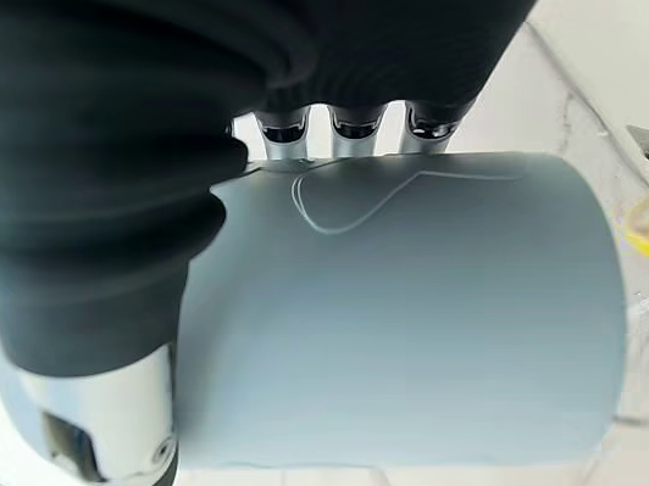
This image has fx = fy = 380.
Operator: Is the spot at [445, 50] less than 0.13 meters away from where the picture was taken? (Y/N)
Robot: Y
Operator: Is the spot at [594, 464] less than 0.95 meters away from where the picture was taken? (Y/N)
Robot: Y
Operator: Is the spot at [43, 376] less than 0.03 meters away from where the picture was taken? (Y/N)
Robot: N
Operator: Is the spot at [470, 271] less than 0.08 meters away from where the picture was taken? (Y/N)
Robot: N
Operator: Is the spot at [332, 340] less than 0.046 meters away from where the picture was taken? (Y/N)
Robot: N
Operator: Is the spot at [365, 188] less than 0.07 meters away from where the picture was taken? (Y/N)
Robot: N
